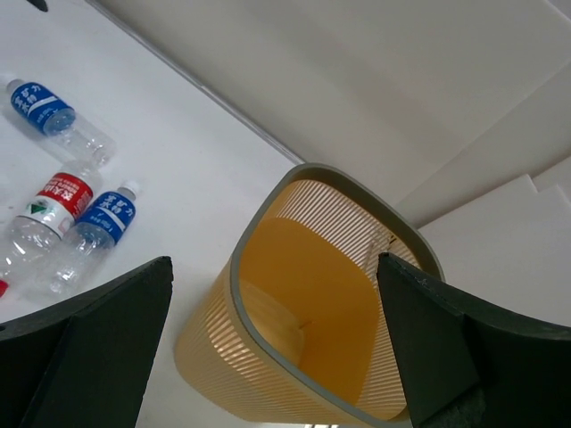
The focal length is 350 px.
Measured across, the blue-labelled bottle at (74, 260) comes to 62 mm.
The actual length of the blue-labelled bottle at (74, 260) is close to 220 mm.
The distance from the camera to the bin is 609 mm.
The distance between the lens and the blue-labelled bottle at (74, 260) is 516 mm.
